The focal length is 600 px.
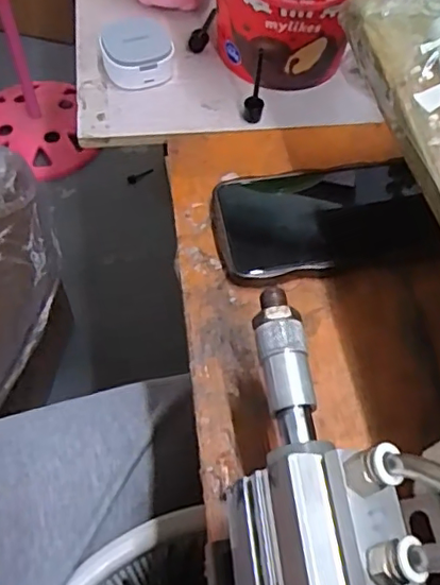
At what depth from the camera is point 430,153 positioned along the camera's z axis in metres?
0.262

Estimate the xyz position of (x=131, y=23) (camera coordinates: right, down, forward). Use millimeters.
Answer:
(-71, -213, 460)

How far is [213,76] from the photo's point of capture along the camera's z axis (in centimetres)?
47.4

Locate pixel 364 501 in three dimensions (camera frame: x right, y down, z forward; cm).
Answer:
(5.4, 7.8, 22.8)

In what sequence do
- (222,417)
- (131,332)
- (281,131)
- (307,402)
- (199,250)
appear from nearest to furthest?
(307,402) < (222,417) < (199,250) < (281,131) < (131,332)

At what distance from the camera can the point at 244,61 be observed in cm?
45.3

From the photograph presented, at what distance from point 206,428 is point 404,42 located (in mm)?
230

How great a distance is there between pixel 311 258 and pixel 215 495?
0.489 ft

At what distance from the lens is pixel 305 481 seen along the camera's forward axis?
229mm

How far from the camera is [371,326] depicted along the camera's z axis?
1.185 ft

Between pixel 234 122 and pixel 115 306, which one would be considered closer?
pixel 234 122

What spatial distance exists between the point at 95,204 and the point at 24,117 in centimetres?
27.6

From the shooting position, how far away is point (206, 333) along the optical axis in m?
0.359

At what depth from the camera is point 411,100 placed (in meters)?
0.276

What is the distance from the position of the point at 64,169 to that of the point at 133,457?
3.237 ft

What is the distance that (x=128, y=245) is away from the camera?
1.255 metres

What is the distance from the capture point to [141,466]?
486 mm

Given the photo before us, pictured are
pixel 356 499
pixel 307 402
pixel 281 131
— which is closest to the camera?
pixel 356 499

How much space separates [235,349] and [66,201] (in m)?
1.022

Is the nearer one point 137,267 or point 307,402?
point 307,402

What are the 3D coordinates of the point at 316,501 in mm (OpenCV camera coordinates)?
(36, 78, 229)

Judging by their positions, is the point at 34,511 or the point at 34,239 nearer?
the point at 34,511

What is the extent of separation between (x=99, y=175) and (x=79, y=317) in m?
0.322
